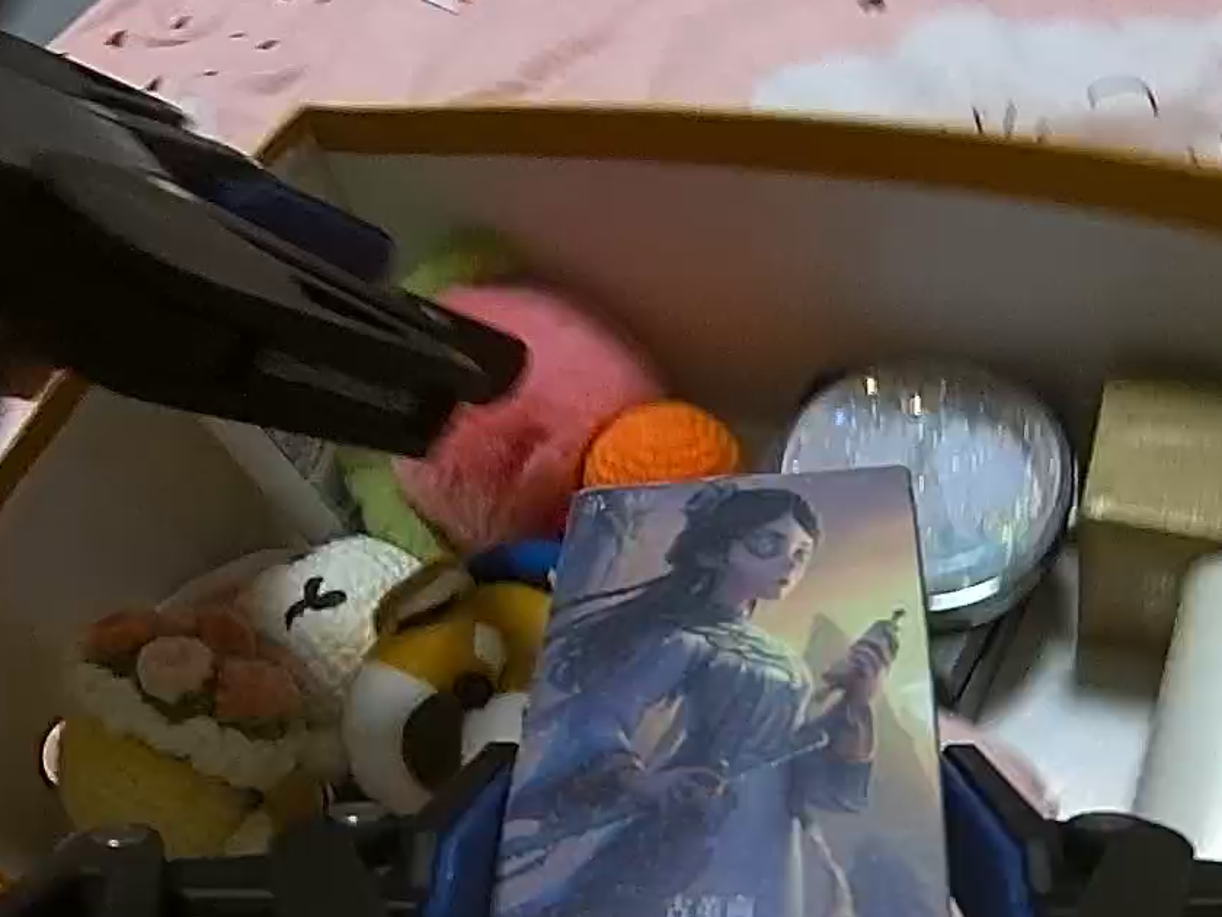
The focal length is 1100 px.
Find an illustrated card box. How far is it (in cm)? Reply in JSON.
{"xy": [723, 833], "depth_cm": 11.0}
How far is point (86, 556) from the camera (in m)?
0.244
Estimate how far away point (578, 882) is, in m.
0.107
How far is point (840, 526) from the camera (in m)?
0.141
